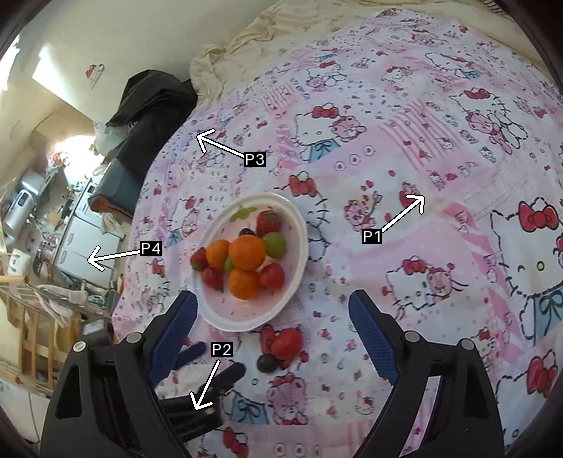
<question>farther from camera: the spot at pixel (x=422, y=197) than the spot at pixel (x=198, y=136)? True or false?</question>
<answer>False.</answer>
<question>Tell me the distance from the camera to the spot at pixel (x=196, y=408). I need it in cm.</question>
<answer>13.0 cm.</answer>
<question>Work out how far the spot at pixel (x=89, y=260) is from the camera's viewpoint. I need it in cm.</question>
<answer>184.5 cm.</answer>
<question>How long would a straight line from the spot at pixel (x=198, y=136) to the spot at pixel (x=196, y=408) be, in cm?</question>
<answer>68.5 cm.</answer>
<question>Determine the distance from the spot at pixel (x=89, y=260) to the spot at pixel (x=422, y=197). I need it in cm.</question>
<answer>285.9 cm.</answer>
